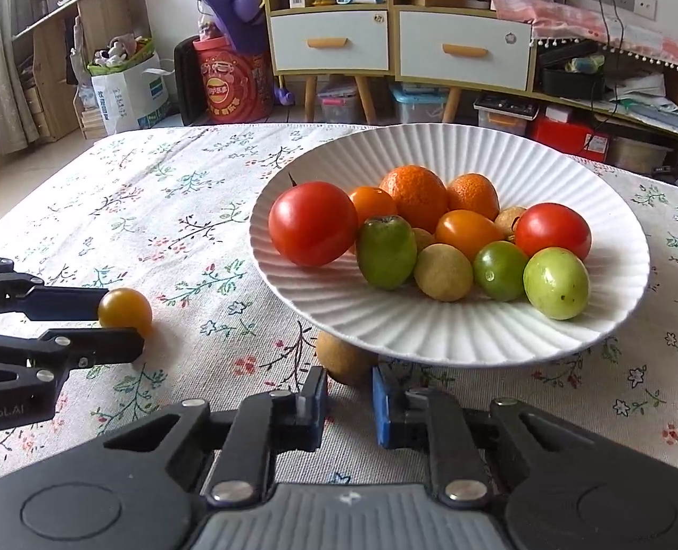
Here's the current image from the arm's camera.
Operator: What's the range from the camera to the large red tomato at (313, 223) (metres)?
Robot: It's about 0.159 metres away.
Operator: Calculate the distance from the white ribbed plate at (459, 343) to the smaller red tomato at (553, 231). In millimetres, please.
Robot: Just about 72 millimetres.
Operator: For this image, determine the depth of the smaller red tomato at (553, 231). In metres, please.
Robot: About 0.158 metres.
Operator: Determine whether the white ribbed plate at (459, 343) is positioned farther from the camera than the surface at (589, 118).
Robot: No
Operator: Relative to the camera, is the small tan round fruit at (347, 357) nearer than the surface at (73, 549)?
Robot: No
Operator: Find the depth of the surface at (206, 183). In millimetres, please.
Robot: That's 317 millimetres.
